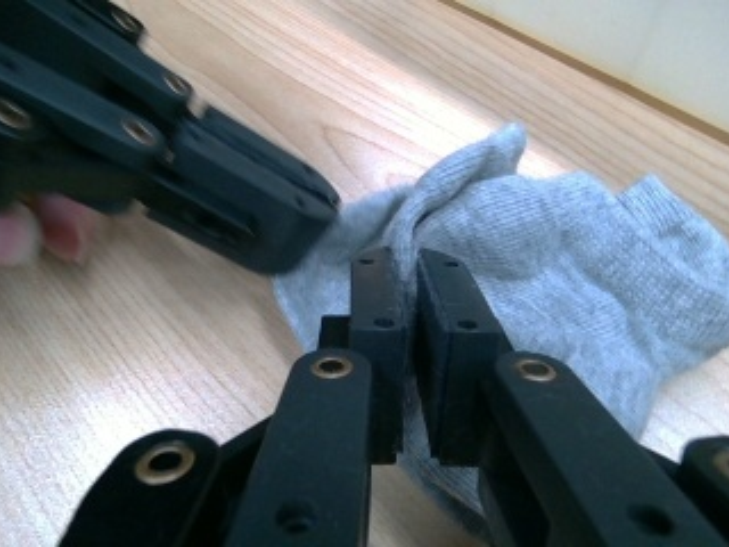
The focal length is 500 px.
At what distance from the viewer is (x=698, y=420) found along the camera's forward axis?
0.381 feet

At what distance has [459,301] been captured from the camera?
0.262 ft

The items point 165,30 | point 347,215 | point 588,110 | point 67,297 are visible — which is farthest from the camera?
point 165,30

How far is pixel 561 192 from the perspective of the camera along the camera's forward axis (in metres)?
0.112

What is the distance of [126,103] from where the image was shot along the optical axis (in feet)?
0.383

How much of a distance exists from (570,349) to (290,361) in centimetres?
6.6

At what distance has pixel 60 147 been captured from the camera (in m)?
0.089

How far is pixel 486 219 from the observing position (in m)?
0.098

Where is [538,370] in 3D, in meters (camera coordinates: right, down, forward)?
(0.024, 0.014, 0.069)

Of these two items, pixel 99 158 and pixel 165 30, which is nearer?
pixel 99 158

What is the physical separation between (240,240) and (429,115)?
0.087 meters

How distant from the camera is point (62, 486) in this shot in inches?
4.49

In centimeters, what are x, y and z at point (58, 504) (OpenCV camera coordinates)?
(-7.0, 5.3, 11.2)

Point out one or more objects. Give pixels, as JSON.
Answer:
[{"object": "small grey sock", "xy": [566, 263]}]

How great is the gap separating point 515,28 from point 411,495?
168 mm

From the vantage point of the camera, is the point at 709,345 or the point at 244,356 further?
the point at 244,356

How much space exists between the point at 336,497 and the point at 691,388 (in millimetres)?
110

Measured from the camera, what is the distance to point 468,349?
0.236ft
